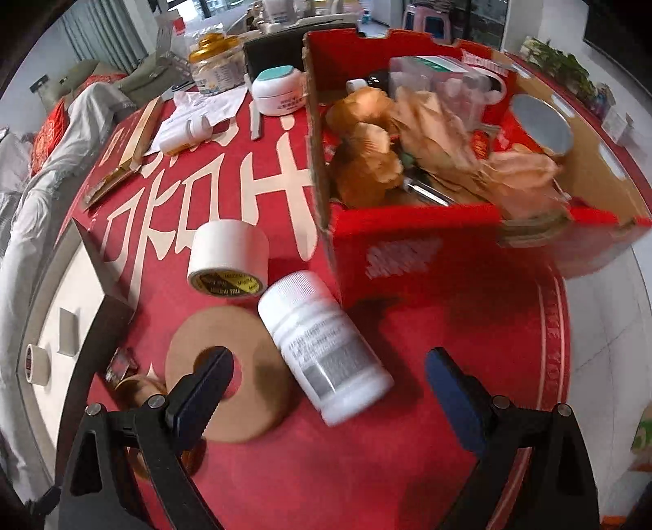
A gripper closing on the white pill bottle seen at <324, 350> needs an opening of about 3.5 cm.
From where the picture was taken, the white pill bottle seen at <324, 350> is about 10.3 cm away.
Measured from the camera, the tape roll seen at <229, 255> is 12.0 cm away.
